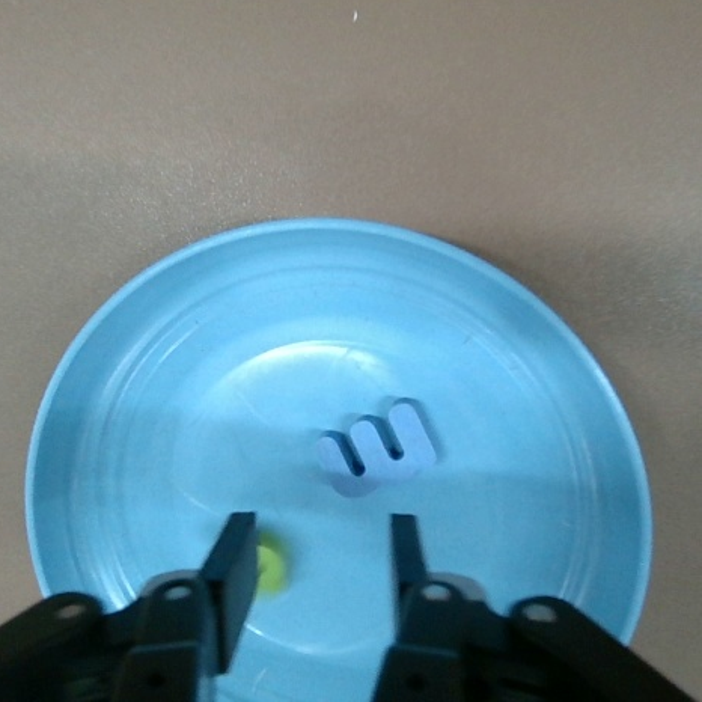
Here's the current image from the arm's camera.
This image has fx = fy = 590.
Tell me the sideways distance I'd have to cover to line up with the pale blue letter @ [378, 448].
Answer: Right by 0.7 inches
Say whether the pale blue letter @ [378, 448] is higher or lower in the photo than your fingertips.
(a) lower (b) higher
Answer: (b)
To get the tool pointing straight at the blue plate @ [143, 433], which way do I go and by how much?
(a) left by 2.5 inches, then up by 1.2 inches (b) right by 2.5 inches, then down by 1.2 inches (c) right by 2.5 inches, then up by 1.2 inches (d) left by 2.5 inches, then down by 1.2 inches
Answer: (a)
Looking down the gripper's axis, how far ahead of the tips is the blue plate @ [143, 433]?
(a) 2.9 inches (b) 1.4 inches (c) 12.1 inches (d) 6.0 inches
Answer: (b)
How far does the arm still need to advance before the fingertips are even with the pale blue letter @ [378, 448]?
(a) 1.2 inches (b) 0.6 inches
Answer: (a)
